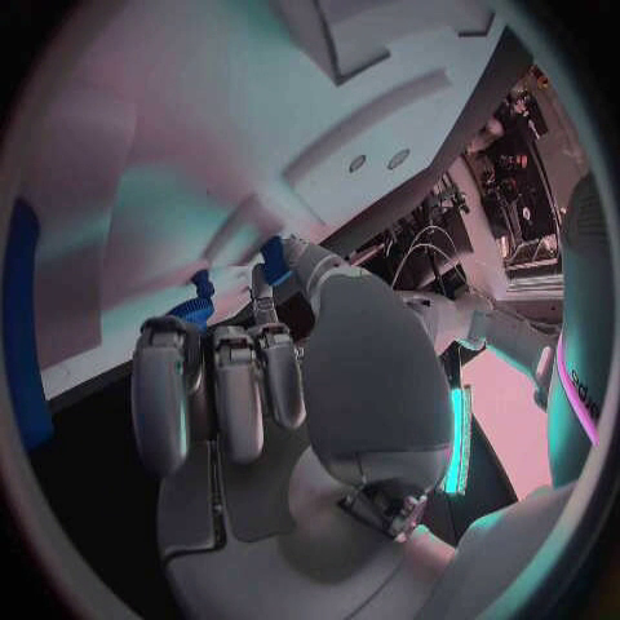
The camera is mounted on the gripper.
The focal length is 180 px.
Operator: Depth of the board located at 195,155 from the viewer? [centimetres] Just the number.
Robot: 4.5
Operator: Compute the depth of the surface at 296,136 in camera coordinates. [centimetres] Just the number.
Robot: 6.4
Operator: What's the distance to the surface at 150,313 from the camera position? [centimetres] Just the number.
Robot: 10.9
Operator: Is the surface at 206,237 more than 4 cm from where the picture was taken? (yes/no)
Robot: yes
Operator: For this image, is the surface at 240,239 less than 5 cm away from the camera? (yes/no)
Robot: no
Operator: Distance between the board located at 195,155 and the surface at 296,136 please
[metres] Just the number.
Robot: 0.044
